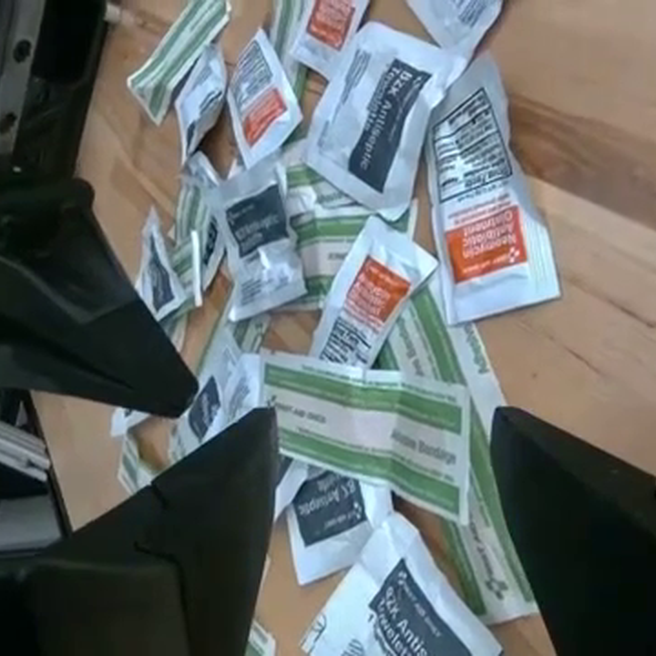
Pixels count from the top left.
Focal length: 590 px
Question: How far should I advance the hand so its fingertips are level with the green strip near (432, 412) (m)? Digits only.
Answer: 0.045

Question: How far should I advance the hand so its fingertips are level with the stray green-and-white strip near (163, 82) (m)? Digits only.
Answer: 0.236

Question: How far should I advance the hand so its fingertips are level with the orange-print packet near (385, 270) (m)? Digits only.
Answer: 0.075

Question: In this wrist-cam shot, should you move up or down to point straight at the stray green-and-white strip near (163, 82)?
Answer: up

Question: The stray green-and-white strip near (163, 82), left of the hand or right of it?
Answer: left

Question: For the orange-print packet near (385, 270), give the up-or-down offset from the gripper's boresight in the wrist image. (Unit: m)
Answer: 0.009 up

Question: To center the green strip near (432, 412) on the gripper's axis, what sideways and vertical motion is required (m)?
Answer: 0.016 right; 0.022 down

